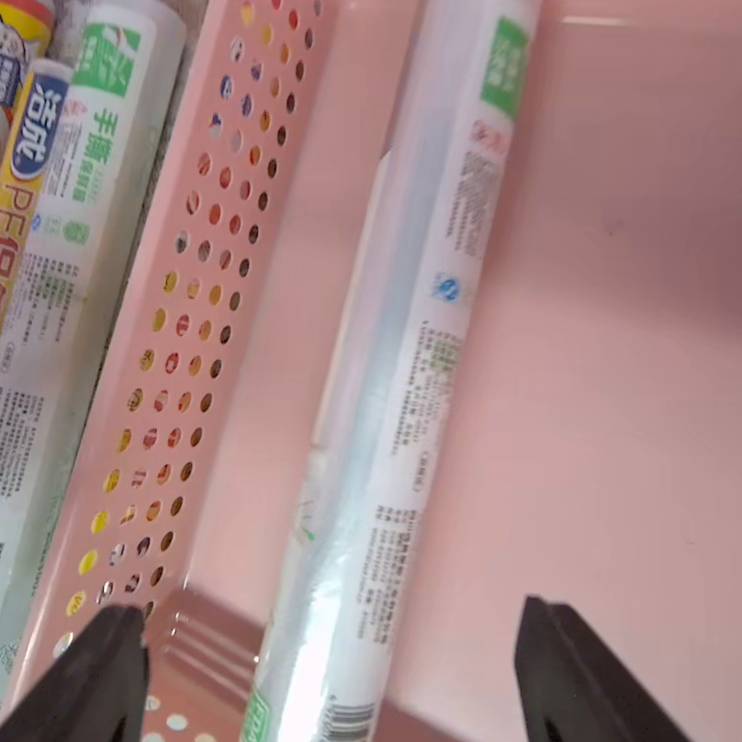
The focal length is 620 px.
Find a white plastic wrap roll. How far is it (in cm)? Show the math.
Position in the image: (438, 181)
Opposite edges: (326, 385), (446, 414)
Apparent size = sqrt((446 - 326)**2 + (414 - 385)**2) = 123 px
Real size ~ 4.5 cm
Distance from the camera = focal length * real size / apparent size = 620 * 4.5 / 123 = 22.7 cm
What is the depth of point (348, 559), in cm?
21.9
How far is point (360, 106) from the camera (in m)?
0.294
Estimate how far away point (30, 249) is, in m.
0.305
